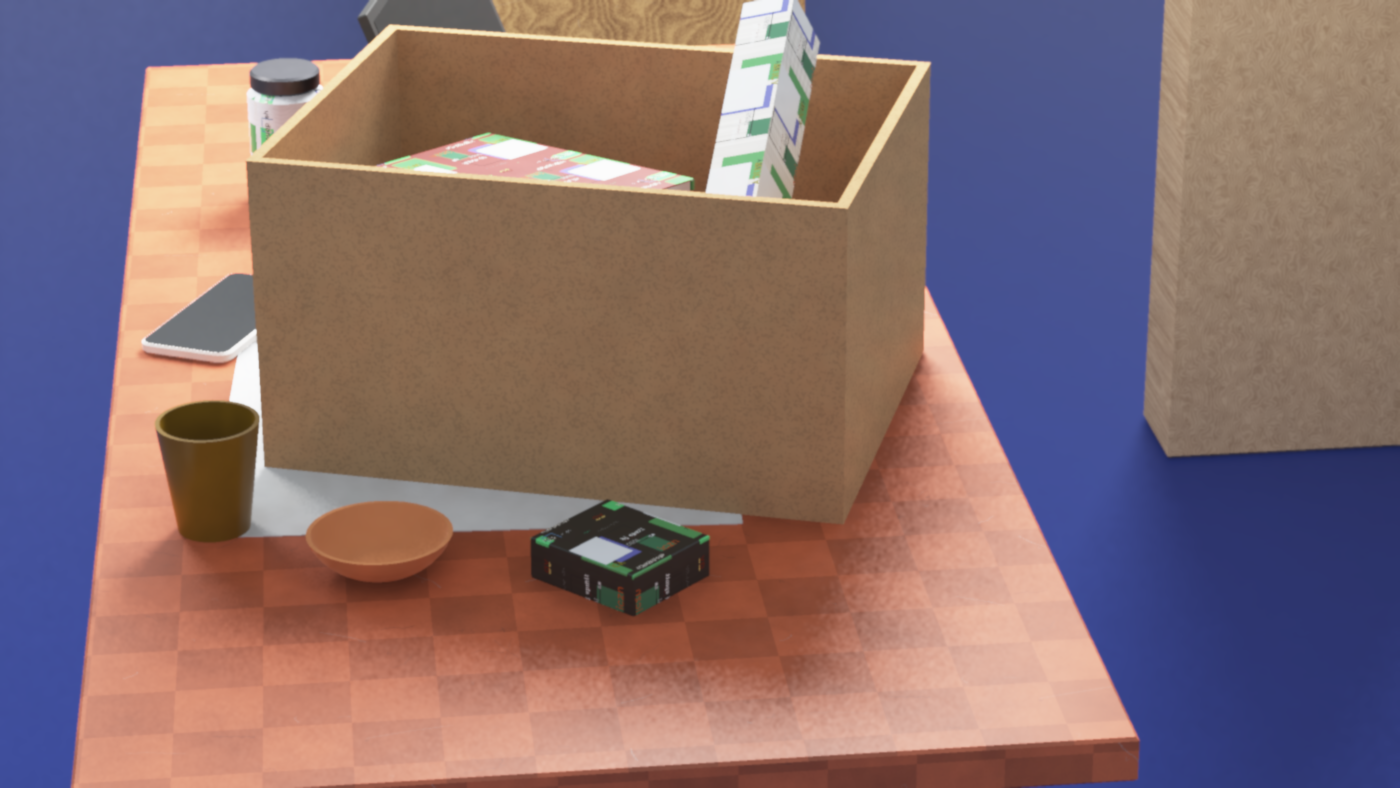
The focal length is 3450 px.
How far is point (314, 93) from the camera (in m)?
2.765
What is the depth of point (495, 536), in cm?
223.7
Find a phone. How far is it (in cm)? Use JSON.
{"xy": [210, 324], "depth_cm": 254.6}
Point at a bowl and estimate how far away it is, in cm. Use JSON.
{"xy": [379, 539], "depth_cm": 222.0}
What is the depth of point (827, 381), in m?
2.211
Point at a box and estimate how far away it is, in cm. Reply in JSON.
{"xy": [765, 102], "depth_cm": 229.8}
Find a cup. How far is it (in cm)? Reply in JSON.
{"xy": [210, 466], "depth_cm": 219.9}
